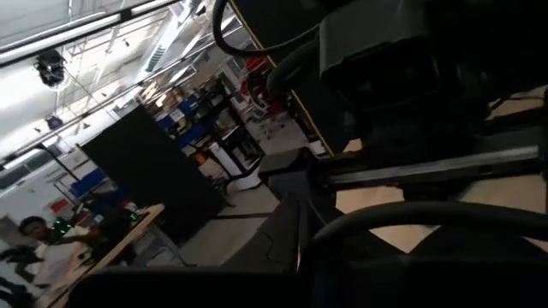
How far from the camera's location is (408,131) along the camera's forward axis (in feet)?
0.497

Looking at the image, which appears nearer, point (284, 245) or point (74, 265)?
point (284, 245)

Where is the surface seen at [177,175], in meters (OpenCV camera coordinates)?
(-1.304, 0.253, 3.676)

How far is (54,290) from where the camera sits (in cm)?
212.6

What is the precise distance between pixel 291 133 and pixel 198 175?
189.9 cm

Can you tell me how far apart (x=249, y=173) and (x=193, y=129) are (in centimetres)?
101.7

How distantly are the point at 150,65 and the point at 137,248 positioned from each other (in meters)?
4.068

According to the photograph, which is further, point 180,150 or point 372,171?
point 180,150

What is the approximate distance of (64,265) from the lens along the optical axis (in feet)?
7.795

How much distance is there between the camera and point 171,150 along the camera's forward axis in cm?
365.1

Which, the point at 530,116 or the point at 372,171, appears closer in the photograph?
the point at 372,171

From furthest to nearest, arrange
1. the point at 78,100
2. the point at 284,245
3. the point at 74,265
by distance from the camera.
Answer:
the point at 78,100 > the point at 74,265 > the point at 284,245

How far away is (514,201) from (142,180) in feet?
11.975

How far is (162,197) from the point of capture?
355.4cm

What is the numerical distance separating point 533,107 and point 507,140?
1.776ft

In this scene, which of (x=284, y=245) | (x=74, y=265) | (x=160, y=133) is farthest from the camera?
(x=160, y=133)

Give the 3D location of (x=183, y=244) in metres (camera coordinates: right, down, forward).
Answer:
(-1.232, 1.171, 3.689)

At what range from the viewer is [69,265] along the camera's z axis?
2378 mm

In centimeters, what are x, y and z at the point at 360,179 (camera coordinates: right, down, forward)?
(5.1, 1.4, 16.7)

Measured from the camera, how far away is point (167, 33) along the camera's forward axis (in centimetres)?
513.6

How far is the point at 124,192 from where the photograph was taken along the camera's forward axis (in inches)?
131.35

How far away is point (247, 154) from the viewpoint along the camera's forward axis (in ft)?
13.883

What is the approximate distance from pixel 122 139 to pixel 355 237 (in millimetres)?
3786
